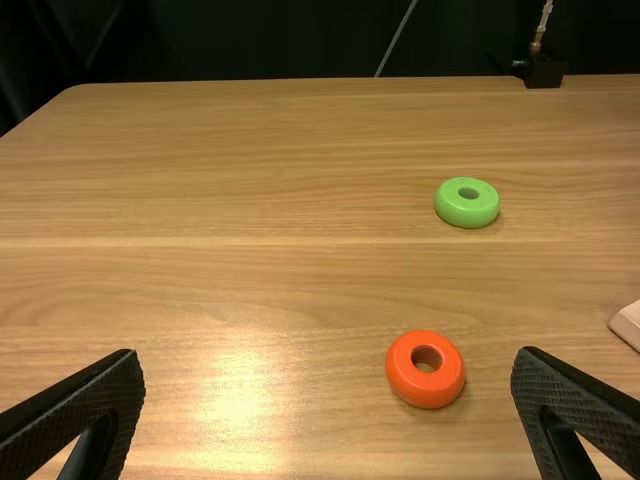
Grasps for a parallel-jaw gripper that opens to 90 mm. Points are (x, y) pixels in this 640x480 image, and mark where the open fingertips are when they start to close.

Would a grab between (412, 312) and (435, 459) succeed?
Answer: Yes

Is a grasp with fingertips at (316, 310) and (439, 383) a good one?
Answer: No

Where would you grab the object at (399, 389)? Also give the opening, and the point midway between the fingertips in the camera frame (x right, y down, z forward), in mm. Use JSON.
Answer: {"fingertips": [[368, 356], [480, 397]], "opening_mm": 64, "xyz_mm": [56, 78, 220]}

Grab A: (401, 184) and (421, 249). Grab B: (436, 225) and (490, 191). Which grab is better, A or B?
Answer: B

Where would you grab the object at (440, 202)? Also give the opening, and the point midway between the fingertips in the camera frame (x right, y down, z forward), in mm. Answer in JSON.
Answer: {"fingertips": [[421, 198], [510, 218]], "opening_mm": 74, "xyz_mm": [120, -25, 331]}

